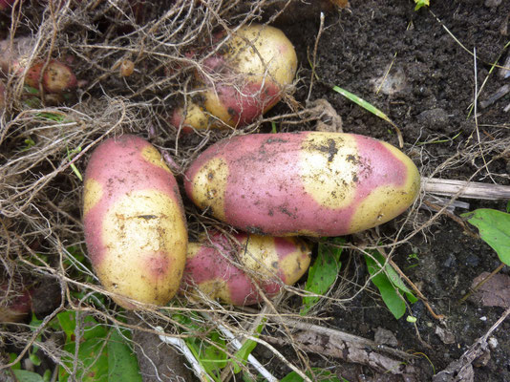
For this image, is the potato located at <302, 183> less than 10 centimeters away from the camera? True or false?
False
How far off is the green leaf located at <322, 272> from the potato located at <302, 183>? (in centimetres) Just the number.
6.3
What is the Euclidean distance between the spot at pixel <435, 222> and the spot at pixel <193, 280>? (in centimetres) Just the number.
12.7
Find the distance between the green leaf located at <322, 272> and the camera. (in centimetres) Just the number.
29.3
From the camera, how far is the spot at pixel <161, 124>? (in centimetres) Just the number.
29.7
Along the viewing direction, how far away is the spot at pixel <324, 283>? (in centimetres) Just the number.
29.1
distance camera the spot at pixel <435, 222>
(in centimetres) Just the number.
27.6
